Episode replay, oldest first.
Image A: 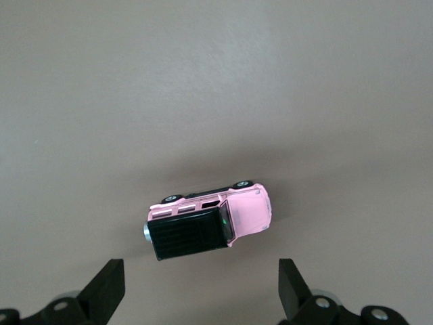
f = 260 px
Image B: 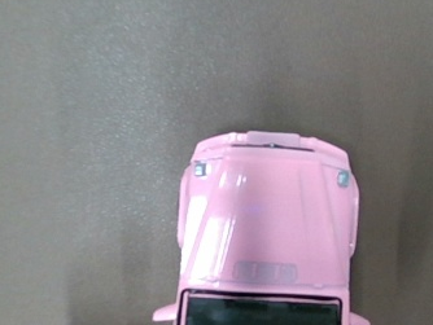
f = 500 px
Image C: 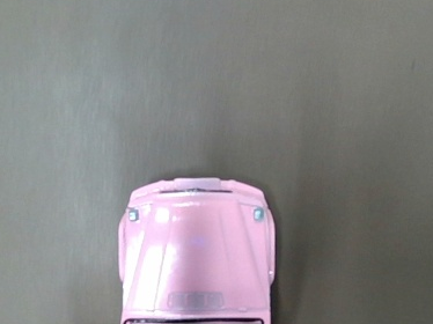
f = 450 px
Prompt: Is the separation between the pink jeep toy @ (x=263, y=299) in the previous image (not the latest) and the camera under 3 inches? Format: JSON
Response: {"answer": false}

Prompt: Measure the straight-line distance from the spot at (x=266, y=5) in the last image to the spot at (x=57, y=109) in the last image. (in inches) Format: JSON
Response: {"answer_in": 3.3}

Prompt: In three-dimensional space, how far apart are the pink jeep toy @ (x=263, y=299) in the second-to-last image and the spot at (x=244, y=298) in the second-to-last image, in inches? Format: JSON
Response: {"answer_in": 0.2}

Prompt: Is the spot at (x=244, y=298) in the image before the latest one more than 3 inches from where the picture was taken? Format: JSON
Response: {"answer": true}

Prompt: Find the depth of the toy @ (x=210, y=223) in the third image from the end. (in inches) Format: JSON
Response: {"answer_in": 9.4}

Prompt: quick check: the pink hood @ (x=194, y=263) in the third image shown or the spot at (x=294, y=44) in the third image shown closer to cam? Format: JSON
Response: {"answer": "pink hood @ (x=194, y=263) in the third image shown"}

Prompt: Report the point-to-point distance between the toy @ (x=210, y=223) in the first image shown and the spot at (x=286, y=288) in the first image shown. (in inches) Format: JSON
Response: {"answer_in": 4.6}

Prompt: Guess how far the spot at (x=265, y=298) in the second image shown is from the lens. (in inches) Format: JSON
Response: {"answer_in": 4.9}

